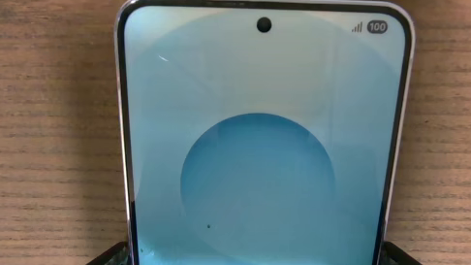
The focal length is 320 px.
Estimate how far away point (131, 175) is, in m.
0.082
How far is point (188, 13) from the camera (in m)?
0.071
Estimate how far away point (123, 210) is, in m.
0.092
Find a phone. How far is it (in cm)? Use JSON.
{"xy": [258, 150], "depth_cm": 7.9}
